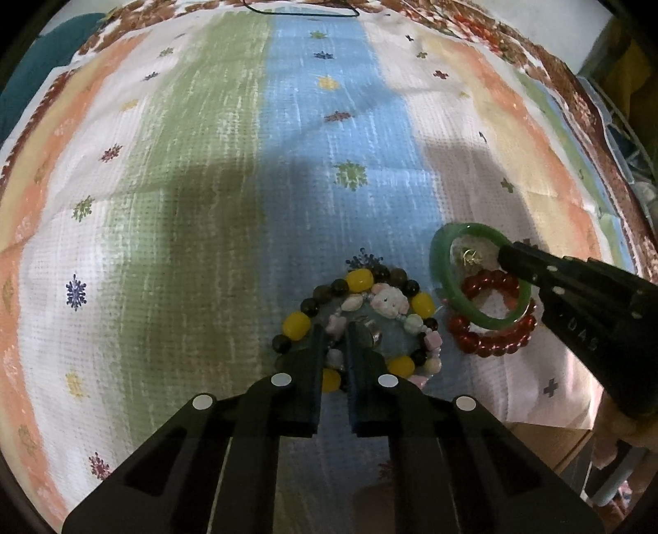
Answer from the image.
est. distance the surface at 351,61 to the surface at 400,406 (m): 0.287
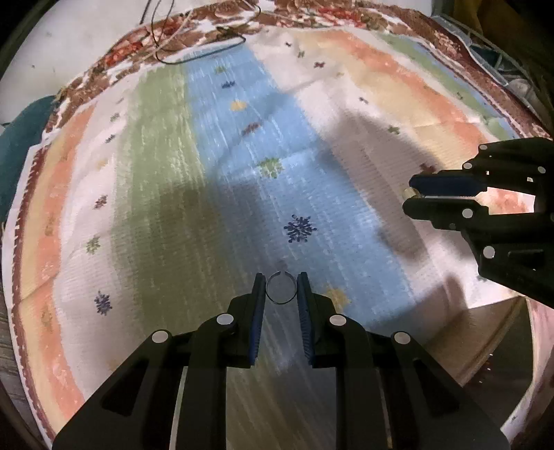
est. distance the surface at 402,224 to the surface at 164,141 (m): 0.251
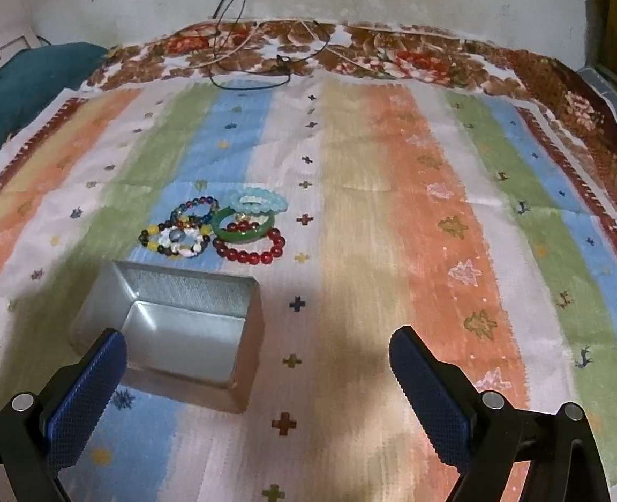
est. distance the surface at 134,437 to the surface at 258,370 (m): 0.121
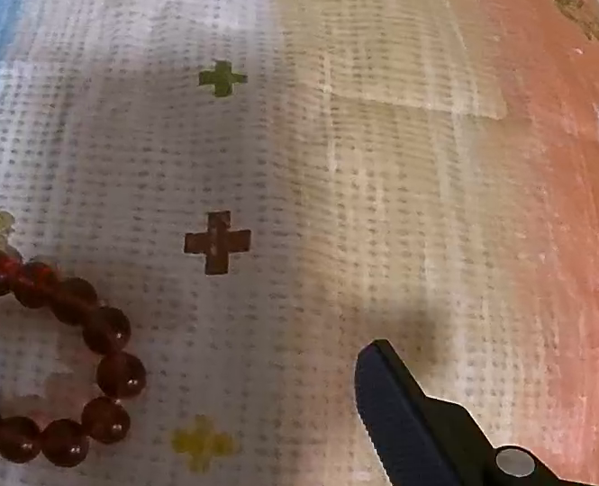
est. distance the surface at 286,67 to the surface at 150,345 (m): 0.107
